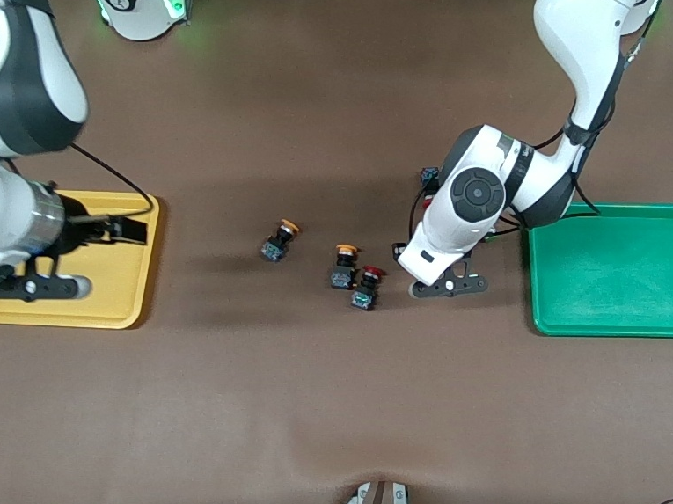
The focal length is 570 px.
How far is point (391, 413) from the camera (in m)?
1.002
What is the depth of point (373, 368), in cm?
102.8
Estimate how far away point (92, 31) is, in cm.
128.5
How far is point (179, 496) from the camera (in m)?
0.960
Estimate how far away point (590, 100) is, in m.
0.728
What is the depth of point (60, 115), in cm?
54.3
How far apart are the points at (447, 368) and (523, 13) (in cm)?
80.3
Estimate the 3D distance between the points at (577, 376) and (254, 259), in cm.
62.9
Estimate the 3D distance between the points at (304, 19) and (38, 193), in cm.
80.7
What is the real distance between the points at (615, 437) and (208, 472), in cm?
69.5
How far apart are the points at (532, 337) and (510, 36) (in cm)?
65.5
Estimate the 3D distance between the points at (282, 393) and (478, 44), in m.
0.833
